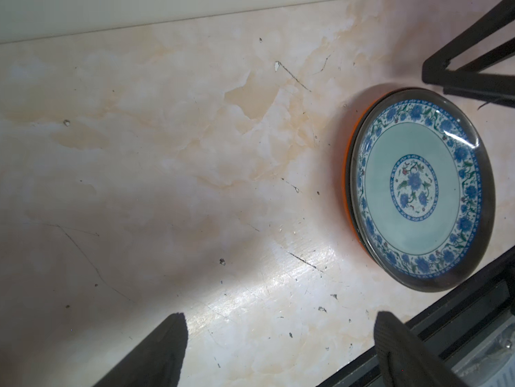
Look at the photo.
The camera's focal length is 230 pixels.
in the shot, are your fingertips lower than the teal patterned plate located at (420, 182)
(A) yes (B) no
(A) yes
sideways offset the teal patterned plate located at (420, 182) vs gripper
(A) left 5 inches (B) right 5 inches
(B) right 5 inches
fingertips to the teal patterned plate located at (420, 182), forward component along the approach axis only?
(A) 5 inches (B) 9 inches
(A) 5 inches
